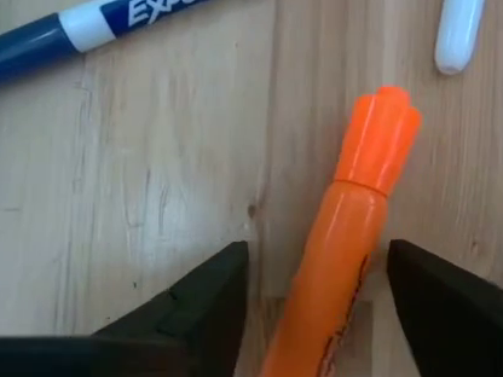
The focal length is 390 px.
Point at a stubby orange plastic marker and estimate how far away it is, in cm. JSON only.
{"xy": [337, 259], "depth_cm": 9.3}
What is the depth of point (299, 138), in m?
0.113
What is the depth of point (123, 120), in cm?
11.0
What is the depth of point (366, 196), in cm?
9.4
